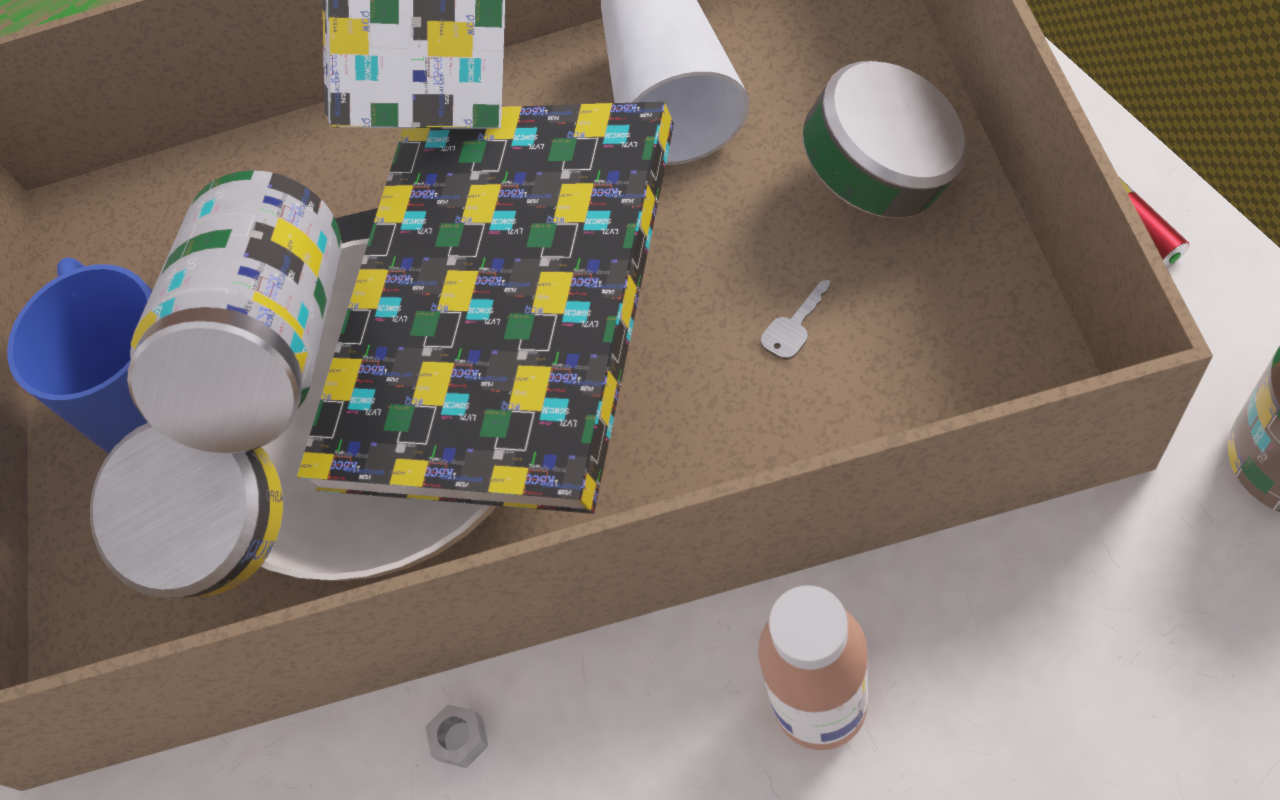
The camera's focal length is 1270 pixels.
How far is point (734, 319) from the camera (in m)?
0.707
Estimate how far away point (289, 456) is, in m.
0.701
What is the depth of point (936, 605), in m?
0.621
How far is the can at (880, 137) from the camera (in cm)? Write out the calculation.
Actual size ≈ 8.2 cm
Edge pixels: (819, 96), (949, 183)
Size in the image = √((949 - 819)² + (183 - 96)²) = 156 px
Depth = focal length × actual size / size in the image = 1270 × 8.2 / 156 = 66.8 cm
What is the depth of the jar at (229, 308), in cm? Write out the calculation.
Actual size ≈ 7.7 cm
Edge pixels: (158, 277), (318, 347)
Size in the image = √((318 - 158)² + (347 - 277)²) = 175 px
Depth = focal length × actual size / size in the image = 1270 × 7.7 / 175 = 55.9 cm
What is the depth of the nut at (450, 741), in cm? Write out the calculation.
Actual size ≈ 2.9 cm
Edge pixels: (435, 757), (478, 714)
Size in the image = √((478 - 435)² + (757 - 714)²) = 61 px
Depth = focal length × actual size / size in the image = 1270 × 2.9 / 61 = 60.4 cm
